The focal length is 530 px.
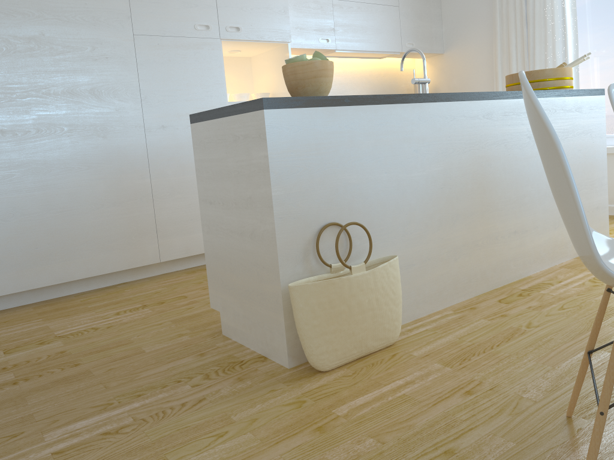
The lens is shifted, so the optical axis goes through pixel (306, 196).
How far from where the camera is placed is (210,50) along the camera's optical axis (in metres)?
3.61

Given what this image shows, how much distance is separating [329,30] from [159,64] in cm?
165

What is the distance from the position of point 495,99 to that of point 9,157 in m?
2.58

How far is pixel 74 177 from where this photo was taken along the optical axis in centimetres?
313

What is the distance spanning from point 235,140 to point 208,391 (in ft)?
2.89

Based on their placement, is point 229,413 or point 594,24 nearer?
point 229,413

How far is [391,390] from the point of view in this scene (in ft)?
5.41

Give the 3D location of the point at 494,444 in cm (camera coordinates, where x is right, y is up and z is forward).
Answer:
(47, -62, 132)

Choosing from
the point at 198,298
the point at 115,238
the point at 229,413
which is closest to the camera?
the point at 229,413

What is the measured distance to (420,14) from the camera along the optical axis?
5106 millimetres

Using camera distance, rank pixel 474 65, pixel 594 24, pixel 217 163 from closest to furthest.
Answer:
pixel 217 163, pixel 594 24, pixel 474 65

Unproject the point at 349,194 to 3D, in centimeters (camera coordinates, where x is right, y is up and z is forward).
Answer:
(16, 1, 202)

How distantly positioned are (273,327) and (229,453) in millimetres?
574

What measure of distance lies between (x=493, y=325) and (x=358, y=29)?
10.6 ft

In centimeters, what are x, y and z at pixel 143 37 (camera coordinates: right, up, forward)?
(-103, 100, 334)

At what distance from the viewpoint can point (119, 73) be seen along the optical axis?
3.26 m

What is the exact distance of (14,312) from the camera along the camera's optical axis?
2.92m

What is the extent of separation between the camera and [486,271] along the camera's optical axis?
2.54 m

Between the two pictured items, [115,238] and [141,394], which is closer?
[141,394]

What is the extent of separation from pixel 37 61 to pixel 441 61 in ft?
12.4

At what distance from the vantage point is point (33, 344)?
2.38 meters

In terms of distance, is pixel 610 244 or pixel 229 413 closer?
pixel 610 244

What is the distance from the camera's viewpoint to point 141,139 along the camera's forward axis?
3.35 m
